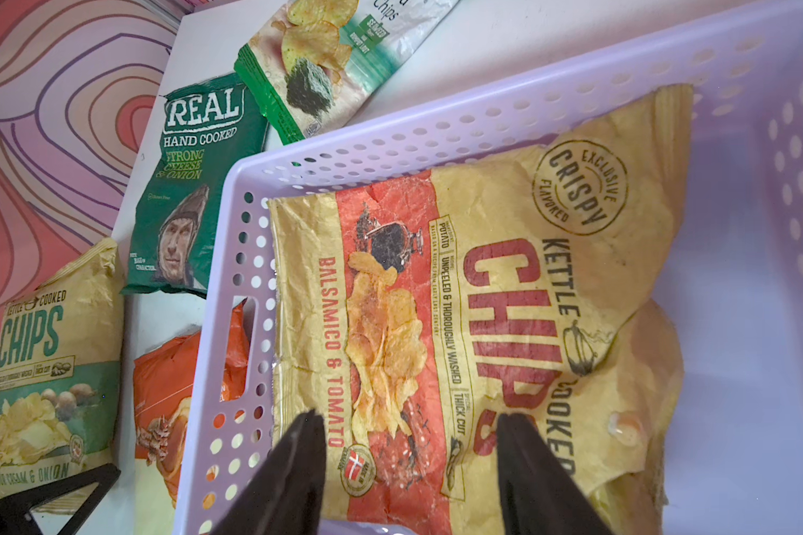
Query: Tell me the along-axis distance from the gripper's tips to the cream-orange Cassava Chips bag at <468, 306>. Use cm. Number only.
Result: 11.3
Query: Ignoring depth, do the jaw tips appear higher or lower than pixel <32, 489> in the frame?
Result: higher
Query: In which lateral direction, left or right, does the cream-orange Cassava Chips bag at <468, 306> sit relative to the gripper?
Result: right
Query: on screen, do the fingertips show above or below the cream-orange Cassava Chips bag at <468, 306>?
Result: below
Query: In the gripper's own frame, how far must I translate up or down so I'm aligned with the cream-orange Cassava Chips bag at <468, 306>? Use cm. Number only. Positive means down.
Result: 4.8
